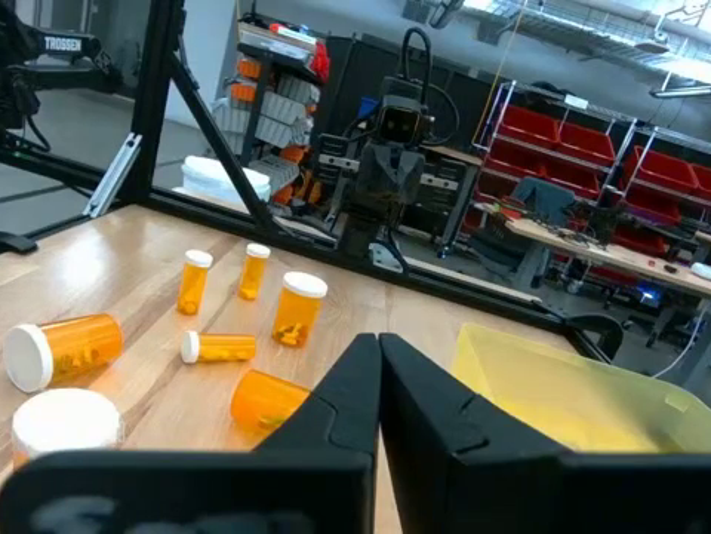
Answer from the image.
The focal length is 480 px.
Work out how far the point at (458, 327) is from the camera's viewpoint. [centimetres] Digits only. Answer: 67.8
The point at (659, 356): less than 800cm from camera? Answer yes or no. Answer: Yes
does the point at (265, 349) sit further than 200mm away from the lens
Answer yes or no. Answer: Yes
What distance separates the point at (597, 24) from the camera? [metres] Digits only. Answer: 4.640
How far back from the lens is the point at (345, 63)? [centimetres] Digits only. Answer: 426.8
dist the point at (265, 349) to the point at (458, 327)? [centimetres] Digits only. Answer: 31.8
